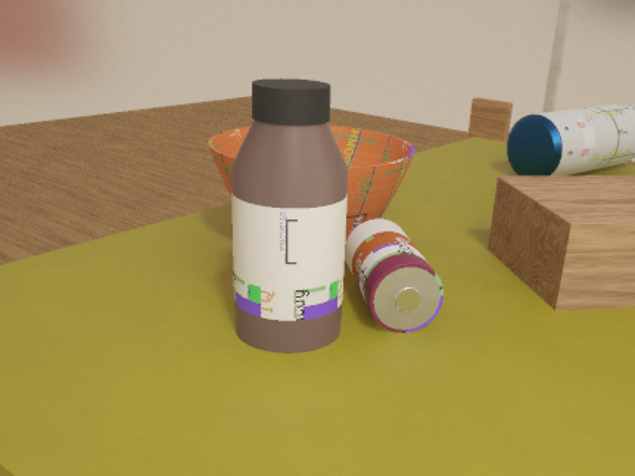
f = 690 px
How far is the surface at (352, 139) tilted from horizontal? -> 73 degrees
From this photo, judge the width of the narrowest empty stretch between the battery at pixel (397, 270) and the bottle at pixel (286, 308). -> 1.0 cm
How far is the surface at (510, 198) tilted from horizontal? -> 90 degrees
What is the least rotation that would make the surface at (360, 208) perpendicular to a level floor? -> 25 degrees
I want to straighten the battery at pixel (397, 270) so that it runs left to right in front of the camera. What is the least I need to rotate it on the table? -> 82 degrees
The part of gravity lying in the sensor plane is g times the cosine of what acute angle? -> 19 degrees
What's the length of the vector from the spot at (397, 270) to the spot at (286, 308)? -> 5.1 cm
